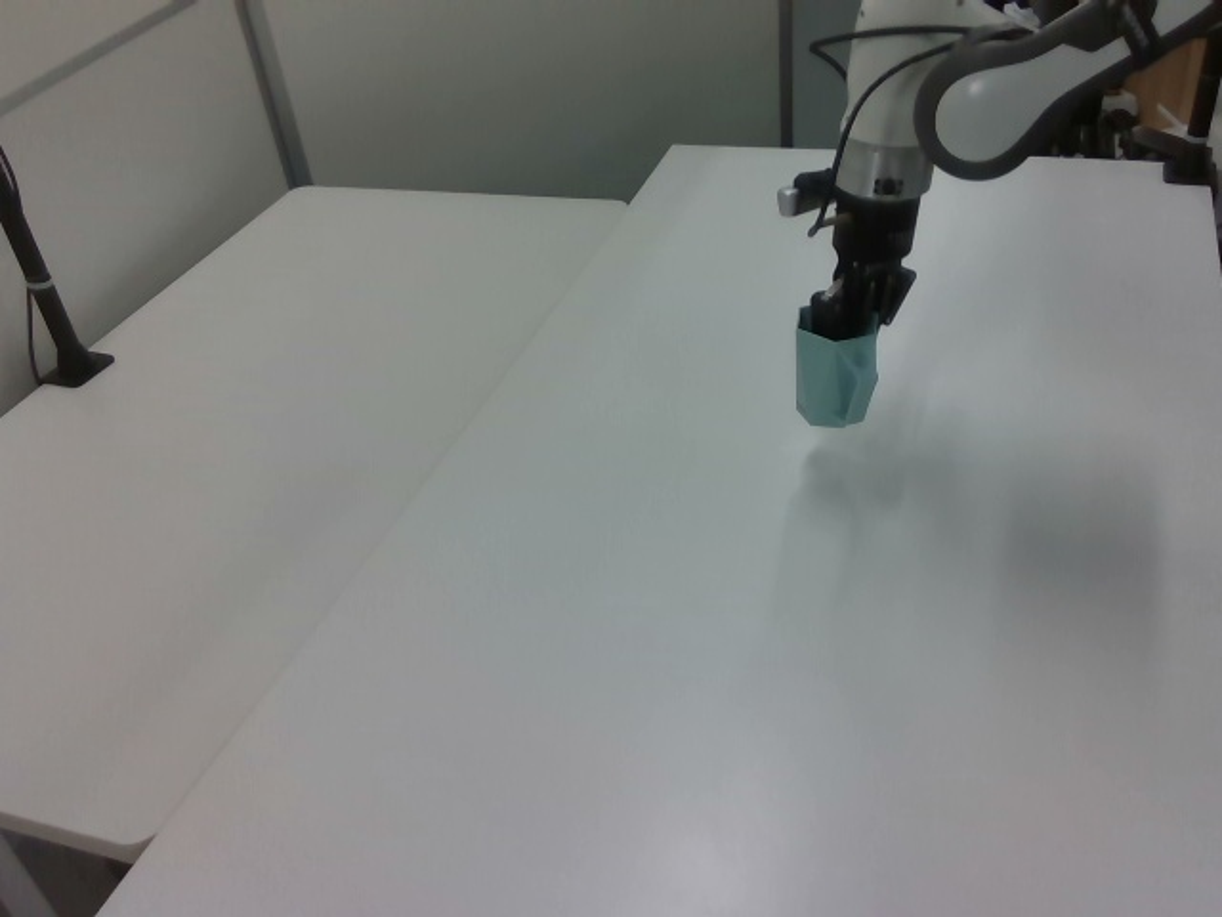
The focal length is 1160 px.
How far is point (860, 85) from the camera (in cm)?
99.9
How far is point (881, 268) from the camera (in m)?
1.106
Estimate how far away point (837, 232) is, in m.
1.085
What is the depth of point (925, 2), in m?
0.950
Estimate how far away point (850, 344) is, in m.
1.135
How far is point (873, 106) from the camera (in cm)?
99.9
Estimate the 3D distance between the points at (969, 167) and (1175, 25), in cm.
16.7
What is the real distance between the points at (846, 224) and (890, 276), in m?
0.075
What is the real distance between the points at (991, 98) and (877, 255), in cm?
21.2
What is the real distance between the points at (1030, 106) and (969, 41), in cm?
12.6
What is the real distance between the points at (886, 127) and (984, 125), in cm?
13.2
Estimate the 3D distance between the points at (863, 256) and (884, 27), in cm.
20.1
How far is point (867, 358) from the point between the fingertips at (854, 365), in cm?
1.6
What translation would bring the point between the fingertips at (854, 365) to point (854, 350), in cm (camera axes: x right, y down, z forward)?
-0.5, -1.3, -2.4
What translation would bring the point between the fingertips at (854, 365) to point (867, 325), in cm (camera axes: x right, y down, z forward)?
0.9, -3.8, -2.1
